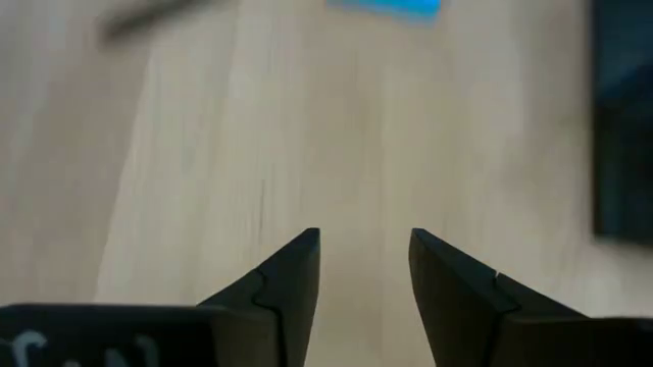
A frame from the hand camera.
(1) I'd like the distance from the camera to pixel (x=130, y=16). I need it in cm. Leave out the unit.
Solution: 19.6
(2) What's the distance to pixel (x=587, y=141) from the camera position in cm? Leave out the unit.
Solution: 22.0
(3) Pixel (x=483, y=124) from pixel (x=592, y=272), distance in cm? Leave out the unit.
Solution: 10.8
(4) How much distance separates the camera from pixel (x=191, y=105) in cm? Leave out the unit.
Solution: 18.6
